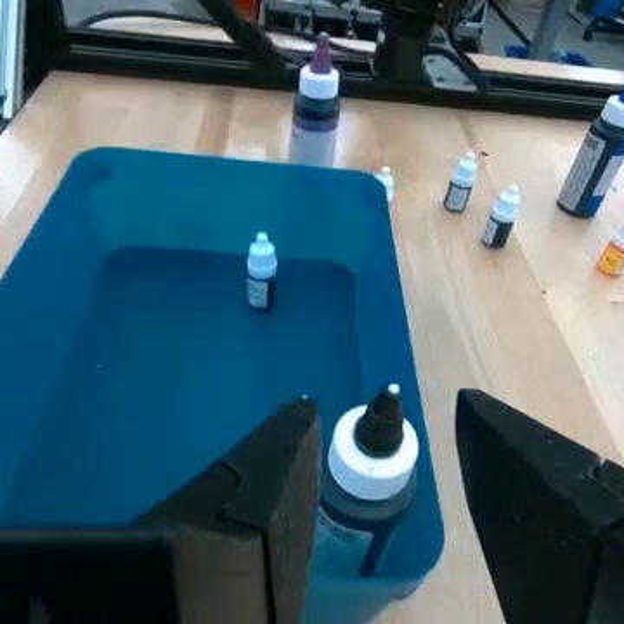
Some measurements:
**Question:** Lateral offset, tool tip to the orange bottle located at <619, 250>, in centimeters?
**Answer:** 19.5 right

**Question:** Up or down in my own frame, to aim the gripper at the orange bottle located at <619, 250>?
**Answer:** down

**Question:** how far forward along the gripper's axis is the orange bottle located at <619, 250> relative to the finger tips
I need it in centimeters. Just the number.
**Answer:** 30.6

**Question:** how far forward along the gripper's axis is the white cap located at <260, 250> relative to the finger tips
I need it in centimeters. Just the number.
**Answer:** 21.7

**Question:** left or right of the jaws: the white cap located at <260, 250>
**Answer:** left

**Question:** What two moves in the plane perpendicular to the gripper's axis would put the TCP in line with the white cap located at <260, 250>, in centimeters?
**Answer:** 5.4 left / 2.2 down

